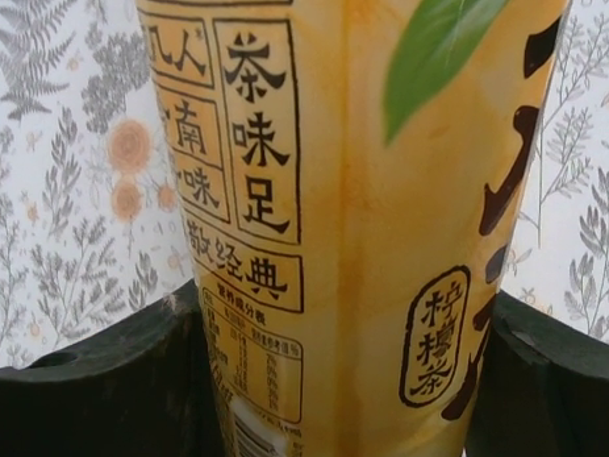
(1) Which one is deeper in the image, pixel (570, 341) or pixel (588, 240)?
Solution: Pixel (588, 240)
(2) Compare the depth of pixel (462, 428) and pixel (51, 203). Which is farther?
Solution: Pixel (51, 203)
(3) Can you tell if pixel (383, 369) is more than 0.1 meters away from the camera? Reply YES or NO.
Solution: NO
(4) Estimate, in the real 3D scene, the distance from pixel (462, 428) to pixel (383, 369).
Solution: 0.029 meters
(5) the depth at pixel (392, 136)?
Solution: 0.056 meters
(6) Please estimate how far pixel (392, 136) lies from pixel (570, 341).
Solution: 0.052 meters
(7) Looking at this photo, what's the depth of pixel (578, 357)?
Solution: 0.075 meters
